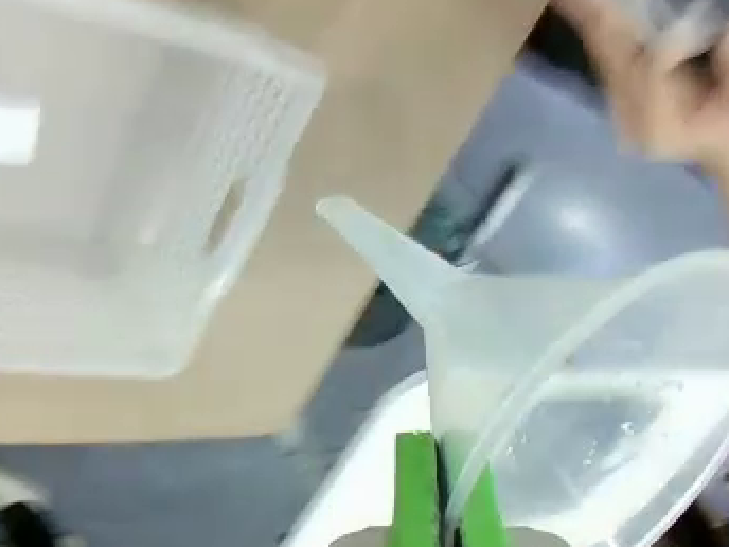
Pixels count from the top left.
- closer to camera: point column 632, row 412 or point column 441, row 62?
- point column 632, row 412
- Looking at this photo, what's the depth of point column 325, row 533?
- 89.5 cm
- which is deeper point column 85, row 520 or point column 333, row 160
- point column 85, row 520
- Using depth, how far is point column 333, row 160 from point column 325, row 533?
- 53.2 cm
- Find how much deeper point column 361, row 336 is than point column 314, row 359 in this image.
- 87.9 cm
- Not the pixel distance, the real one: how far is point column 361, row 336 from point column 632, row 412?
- 137.6 cm
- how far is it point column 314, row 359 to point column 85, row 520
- 167.7 cm
